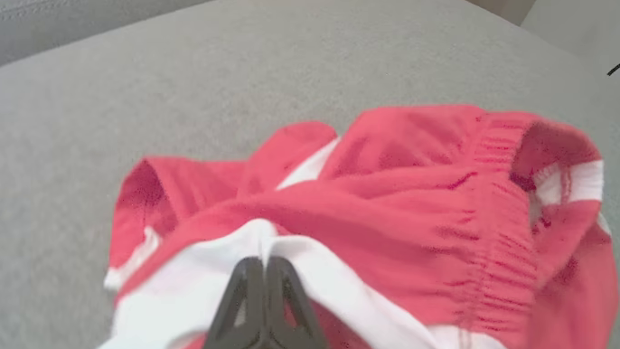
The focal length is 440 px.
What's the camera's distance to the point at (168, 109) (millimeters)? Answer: The depth is 227 millimeters.
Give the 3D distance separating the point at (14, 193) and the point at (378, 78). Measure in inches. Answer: Estimated: 9 inches.
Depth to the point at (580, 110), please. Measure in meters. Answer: Close to 0.39 meters.
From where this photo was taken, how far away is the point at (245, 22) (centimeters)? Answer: 33 centimeters from the camera.
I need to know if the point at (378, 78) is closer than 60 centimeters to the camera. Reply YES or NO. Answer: YES
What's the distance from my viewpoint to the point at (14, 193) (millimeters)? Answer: I'd say 161 millimeters.
